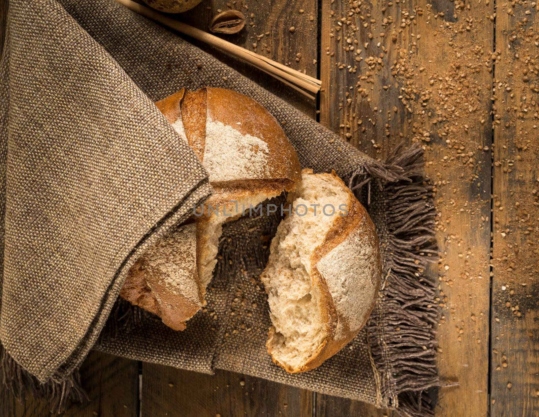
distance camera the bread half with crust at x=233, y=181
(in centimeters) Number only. 52.0
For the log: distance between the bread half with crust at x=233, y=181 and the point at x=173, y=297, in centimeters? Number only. 10.3
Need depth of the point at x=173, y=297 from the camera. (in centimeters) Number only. 53.2
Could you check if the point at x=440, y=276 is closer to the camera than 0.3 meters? no
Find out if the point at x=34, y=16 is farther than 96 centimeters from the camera no
